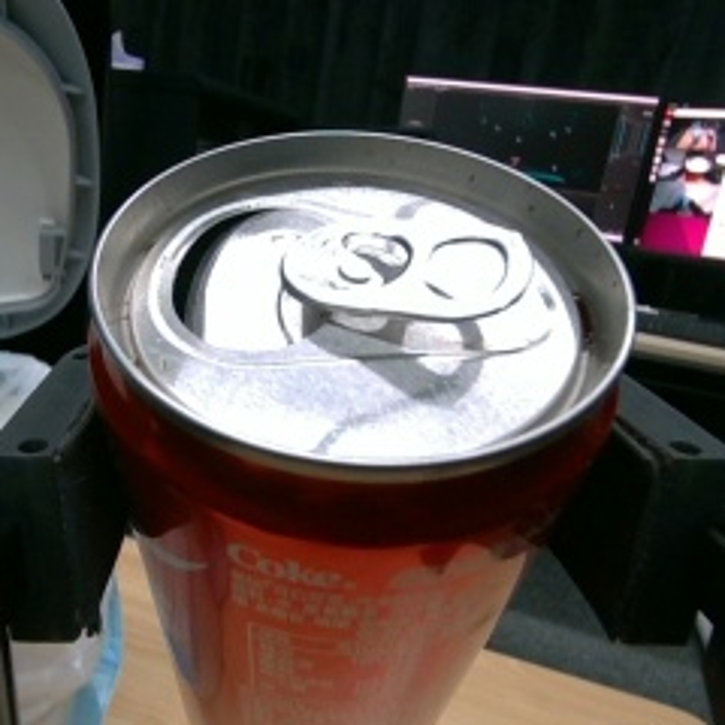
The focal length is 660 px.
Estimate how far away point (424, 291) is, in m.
0.08
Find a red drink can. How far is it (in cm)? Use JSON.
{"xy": [364, 297], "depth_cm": 7.8}
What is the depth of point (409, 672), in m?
0.08
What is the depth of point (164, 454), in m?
0.07
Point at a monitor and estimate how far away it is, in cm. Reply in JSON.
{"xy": [566, 134], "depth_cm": 158.0}
